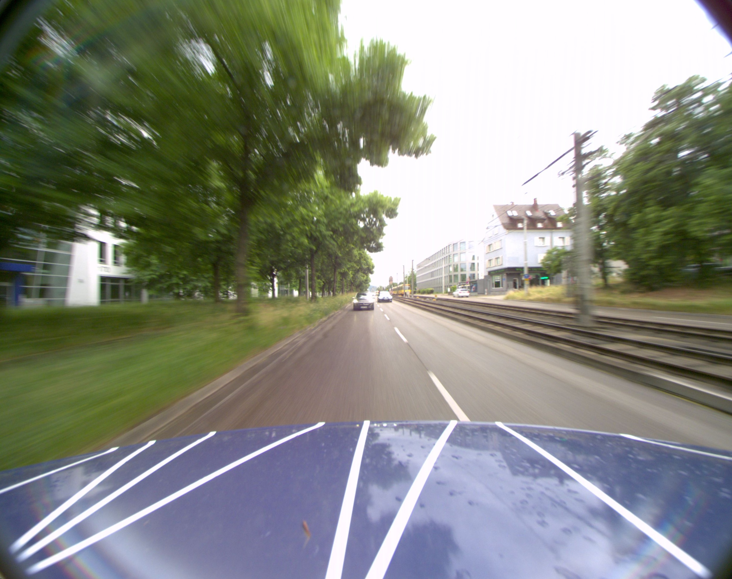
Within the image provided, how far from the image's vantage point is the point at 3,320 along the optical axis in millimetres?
7332

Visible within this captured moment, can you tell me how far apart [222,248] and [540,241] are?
49.7 metres

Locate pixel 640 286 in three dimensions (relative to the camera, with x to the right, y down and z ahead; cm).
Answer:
(2166, -44, 2042)

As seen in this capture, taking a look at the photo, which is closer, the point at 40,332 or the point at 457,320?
the point at 40,332

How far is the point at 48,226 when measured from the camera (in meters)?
9.04

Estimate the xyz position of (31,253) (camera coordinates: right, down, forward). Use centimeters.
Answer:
(-1364, -156, 1044)

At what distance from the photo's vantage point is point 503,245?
47.2 metres

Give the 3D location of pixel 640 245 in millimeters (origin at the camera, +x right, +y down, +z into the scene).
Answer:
(19692, -3344, 18551)

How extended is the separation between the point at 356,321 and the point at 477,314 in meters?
7.46

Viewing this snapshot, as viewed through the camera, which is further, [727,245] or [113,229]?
[727,245]

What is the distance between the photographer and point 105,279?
2865cm

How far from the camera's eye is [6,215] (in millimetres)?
8534

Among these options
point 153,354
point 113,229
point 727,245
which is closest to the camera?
point 153,354

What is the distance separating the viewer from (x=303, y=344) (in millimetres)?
8155

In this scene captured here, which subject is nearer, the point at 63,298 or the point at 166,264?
the point at 166,264

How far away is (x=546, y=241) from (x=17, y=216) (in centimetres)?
5737

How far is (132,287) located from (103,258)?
400 cm

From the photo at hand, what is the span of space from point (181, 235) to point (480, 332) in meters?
11.6

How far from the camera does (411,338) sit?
8.67 meters

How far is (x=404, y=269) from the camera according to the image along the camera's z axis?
2298 inches

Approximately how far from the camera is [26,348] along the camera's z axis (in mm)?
6333

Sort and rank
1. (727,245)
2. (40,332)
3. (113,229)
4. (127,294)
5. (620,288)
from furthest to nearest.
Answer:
(127,294) > (620,288) > (727,245) > (113,229) > (40,332)

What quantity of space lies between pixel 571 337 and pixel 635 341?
4.80ft
